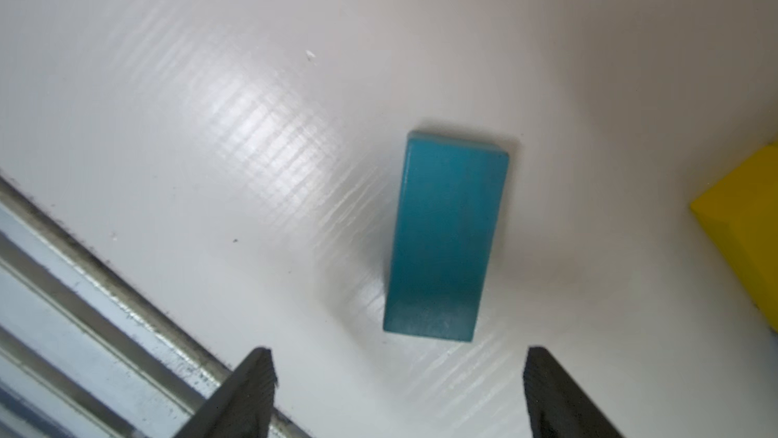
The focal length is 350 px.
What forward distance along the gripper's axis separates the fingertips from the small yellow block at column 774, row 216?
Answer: 1 in
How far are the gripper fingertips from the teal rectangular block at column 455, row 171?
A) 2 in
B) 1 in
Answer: A)
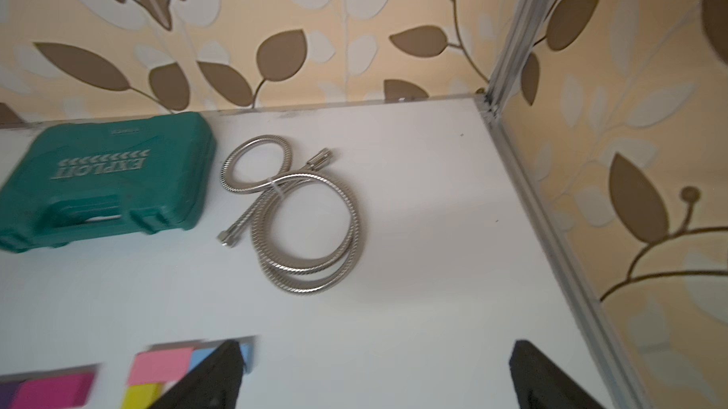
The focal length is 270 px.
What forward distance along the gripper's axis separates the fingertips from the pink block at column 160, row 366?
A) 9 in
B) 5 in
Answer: B)
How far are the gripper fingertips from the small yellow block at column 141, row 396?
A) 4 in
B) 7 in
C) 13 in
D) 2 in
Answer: C)
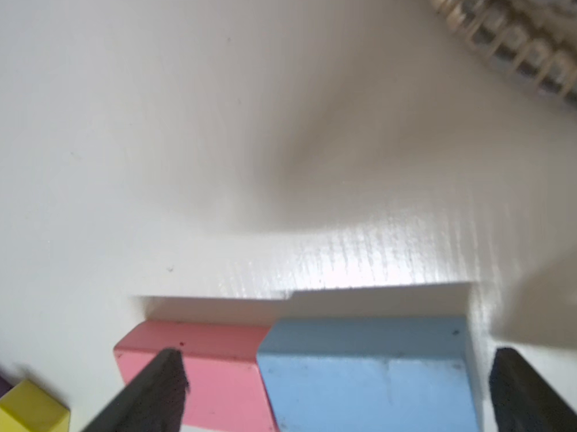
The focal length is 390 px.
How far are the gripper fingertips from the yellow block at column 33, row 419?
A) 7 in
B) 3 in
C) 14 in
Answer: A)
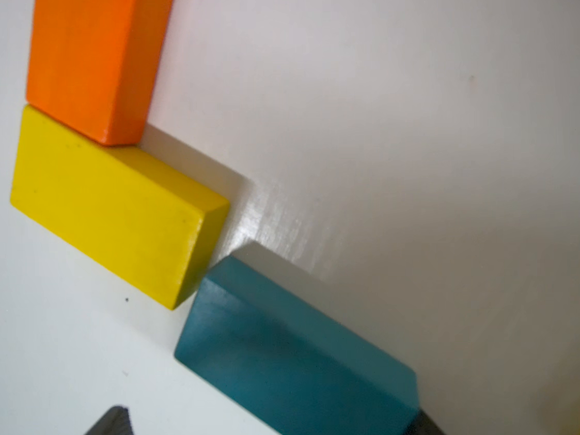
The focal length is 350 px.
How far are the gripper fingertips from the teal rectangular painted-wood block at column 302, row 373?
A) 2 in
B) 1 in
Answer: B)
